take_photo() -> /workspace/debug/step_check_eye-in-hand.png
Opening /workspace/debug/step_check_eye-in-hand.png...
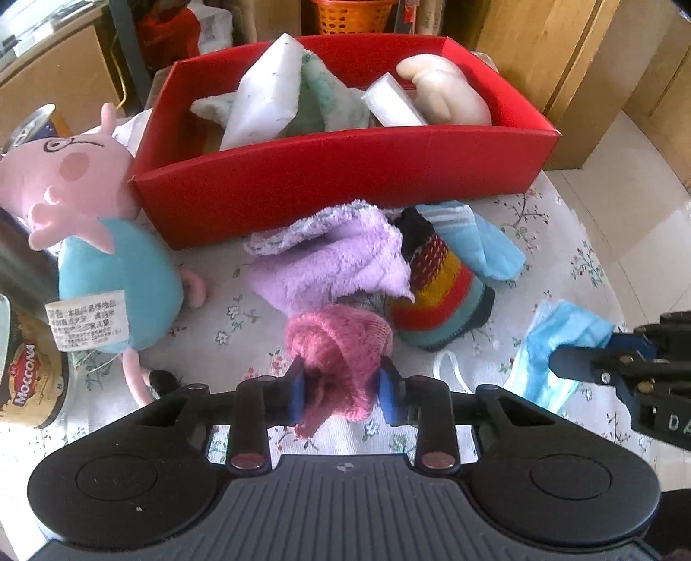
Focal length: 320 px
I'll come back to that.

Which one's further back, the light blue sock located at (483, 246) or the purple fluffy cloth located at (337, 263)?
The light blue sock.
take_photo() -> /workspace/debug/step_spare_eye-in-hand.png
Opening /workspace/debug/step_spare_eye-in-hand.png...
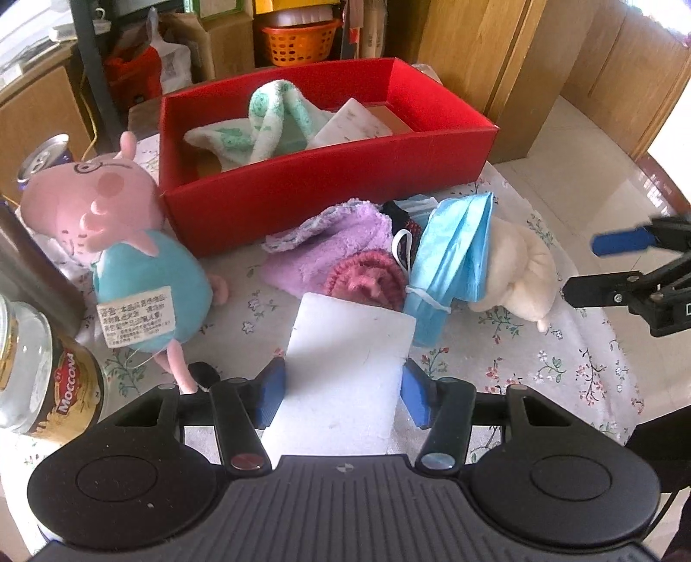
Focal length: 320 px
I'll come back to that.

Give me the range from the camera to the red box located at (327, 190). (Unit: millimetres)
~233mm.
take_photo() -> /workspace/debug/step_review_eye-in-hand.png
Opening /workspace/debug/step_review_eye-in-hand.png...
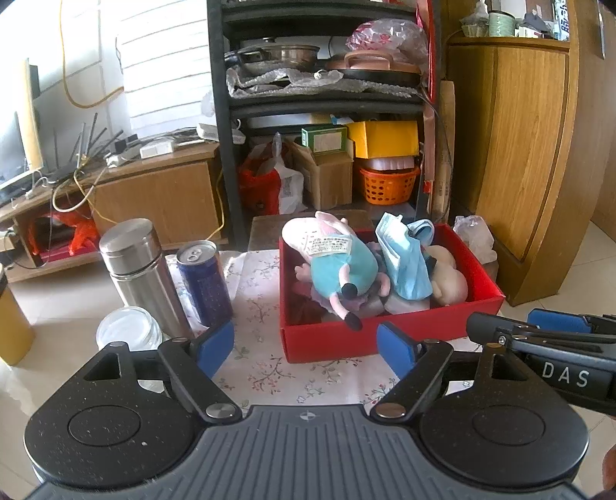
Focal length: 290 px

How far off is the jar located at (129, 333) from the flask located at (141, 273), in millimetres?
~61mm.
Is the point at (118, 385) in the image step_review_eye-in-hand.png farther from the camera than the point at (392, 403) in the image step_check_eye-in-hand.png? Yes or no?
No.
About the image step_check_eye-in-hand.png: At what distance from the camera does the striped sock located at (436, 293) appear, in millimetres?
~164mm.
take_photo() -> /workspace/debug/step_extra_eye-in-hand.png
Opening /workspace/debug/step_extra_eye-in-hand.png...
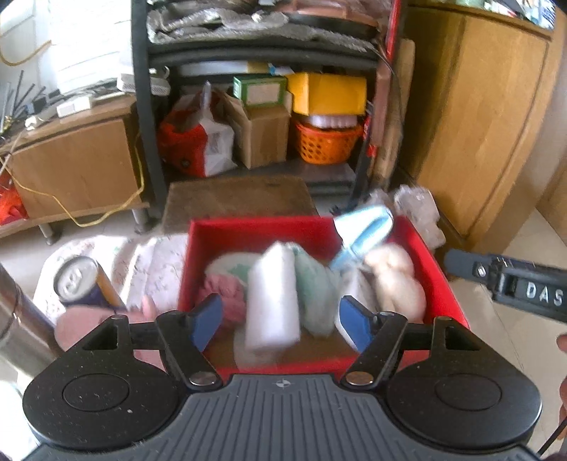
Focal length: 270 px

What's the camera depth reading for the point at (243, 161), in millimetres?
~750mm.
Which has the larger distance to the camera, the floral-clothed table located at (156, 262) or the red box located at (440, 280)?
The floral-clothed table.
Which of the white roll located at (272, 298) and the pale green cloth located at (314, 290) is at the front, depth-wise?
The white roll.
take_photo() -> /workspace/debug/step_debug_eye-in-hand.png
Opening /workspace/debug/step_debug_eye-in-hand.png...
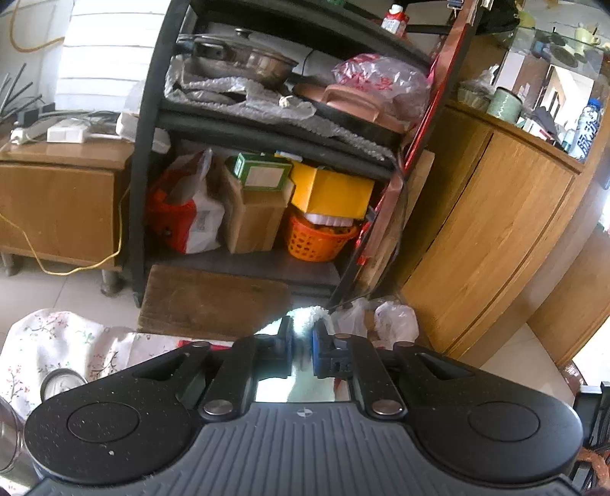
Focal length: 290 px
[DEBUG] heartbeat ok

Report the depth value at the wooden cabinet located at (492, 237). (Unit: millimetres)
~615mm.
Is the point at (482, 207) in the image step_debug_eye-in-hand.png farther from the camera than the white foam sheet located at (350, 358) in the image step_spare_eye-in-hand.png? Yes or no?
Yes.
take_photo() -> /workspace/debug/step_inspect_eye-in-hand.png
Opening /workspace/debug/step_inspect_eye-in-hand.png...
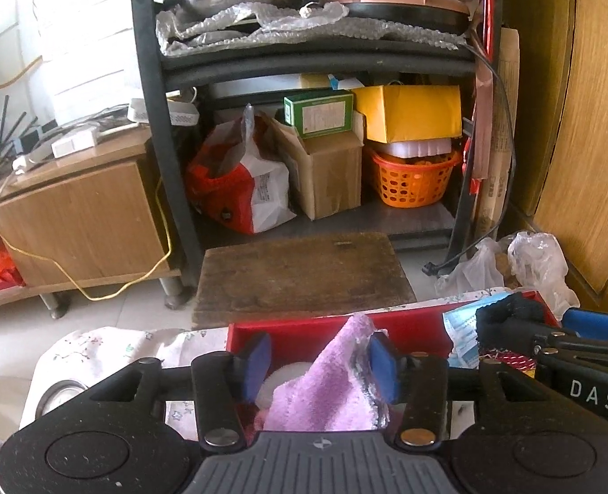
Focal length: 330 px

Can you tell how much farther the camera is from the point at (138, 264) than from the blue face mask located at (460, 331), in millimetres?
~377mm.
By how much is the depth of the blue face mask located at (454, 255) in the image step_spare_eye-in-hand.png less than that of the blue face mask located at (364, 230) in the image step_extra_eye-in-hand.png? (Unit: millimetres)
127mm.
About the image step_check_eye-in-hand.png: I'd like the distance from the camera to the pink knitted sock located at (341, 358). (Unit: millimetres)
~130mm.
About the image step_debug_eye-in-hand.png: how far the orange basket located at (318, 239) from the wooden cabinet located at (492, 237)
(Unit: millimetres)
~478mm.
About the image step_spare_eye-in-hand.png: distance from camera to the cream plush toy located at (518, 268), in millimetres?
~205mm.
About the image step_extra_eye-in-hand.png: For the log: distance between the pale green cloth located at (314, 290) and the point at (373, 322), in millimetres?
~177mm.
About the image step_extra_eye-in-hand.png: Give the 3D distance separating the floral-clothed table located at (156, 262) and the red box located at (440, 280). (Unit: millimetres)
~366mm.
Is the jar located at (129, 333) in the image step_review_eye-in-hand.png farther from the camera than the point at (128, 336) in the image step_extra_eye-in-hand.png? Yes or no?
Yes.
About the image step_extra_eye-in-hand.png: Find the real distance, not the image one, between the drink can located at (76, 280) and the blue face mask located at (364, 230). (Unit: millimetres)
~312mm.
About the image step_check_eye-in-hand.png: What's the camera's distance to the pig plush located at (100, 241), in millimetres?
~122mm.
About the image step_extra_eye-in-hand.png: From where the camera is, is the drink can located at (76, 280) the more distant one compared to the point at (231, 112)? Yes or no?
No.
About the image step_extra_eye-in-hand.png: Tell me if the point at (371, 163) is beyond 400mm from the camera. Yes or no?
Yes.
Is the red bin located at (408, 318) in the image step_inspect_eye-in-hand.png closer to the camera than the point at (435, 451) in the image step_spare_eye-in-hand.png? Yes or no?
No.
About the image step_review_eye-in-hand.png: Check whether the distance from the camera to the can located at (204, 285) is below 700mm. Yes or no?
Yes.
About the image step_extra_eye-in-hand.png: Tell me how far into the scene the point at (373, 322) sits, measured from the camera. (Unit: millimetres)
~100mm.
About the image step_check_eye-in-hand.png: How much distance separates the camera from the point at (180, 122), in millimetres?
~210mm.
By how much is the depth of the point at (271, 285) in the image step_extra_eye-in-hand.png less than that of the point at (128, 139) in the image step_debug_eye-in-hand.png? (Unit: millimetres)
271mm.
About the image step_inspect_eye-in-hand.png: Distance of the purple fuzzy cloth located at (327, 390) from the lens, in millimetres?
~186mm.
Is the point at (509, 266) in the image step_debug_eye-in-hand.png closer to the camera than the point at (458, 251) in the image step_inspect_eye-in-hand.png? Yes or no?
Yes.
